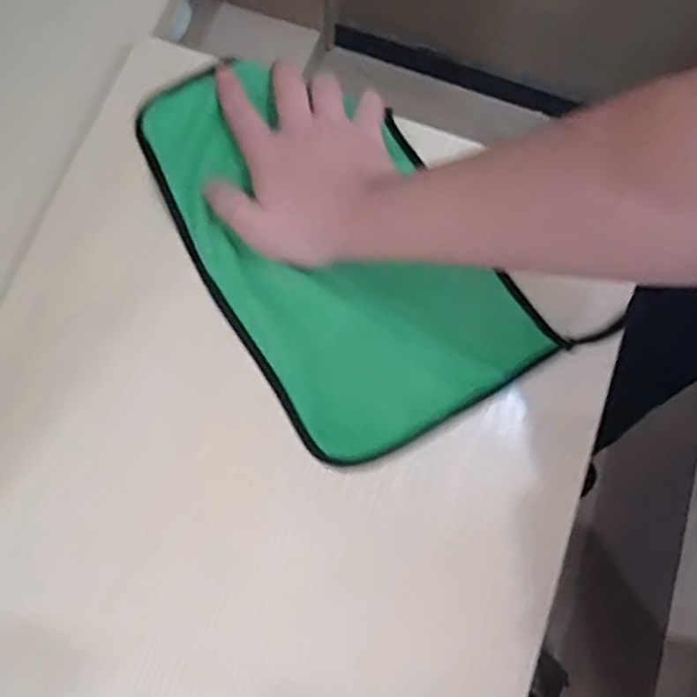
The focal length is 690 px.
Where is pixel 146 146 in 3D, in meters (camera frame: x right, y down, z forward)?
(-0.141, -0.142, 0.485)

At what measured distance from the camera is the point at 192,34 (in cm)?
100.2

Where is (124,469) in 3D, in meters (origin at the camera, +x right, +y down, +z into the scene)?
(-0.155, 0.084, 0.479)

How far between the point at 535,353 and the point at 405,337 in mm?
86

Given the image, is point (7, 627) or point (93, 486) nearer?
point (7, 627)

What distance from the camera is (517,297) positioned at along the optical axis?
464 mm

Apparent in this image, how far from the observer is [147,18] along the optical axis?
546 millimetres

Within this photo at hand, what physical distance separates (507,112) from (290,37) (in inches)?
13.78

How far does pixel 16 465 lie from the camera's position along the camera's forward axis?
46.8 centimetres

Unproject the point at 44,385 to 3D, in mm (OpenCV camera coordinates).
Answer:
(-215, 26, 489)

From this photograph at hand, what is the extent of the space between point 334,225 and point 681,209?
210 millimetres

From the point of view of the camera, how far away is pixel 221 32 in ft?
3.337

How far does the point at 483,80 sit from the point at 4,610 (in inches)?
37.06

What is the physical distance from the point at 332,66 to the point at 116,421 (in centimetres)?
78.5

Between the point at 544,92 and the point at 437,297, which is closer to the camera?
the point at 437,297

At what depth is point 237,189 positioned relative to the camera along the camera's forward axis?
46.6 cm

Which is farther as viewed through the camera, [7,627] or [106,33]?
[106,33]

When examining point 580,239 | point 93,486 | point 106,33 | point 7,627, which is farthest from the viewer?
point 106,33

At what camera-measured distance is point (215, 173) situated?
47.2 centimetres

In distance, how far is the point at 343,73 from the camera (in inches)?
43.27

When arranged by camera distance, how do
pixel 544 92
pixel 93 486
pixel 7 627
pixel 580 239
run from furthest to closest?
1. pixel 544 92
2. pixel 93 486
3. pixel 7 627
4. pixel 580 239

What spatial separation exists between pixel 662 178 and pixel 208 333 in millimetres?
324

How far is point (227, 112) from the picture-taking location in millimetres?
491
